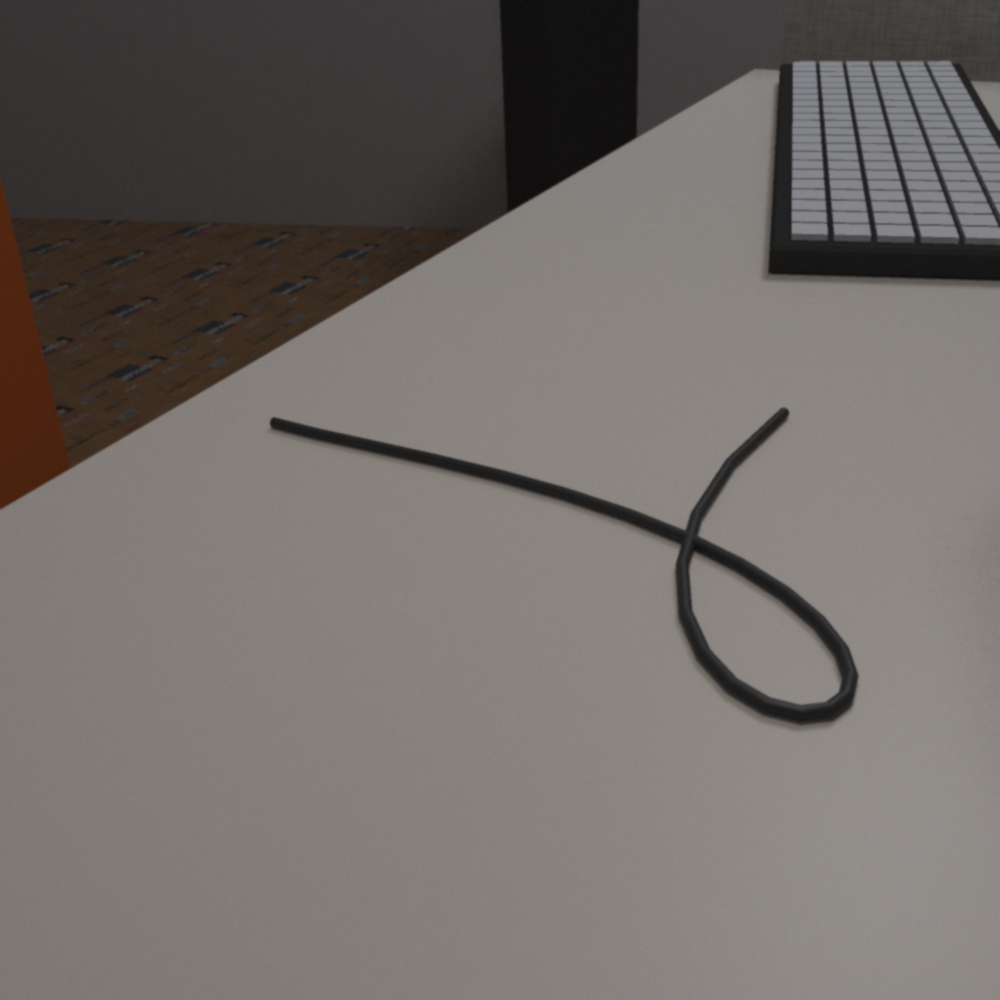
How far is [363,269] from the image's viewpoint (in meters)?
3.510

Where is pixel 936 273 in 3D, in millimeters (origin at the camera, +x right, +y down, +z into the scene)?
(195, -101, 555)

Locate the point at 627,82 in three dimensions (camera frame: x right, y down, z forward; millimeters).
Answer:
(268, -877, 2604)

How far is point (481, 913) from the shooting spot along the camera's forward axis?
251 millimetres

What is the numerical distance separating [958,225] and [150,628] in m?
0.422

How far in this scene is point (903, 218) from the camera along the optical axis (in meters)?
0.581

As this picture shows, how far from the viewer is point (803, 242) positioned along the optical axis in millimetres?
566

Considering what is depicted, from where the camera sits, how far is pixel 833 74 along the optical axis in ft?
2.869

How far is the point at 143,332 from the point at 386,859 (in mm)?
3061

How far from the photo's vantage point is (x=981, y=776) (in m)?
0.279

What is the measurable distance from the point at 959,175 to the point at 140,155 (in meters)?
3.658

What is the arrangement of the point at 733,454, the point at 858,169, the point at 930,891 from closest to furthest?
the point at 930,891, the point at 733,454, the point at 858,169

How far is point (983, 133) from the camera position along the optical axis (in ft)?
2.341

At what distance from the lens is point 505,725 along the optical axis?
0.301 metres

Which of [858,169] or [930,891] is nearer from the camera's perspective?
[930,891]

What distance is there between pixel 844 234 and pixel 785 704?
32.8cm

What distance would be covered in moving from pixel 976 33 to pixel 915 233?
53.5 cm

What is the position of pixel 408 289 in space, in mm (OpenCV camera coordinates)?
(-42, -97, 574)

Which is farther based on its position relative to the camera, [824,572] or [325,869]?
[824,572]

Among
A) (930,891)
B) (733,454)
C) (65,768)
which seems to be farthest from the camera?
(733,454)

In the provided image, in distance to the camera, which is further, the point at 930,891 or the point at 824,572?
the point at 824,572

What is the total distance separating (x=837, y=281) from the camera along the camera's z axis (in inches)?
22.05

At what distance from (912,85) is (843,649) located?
2.084ft
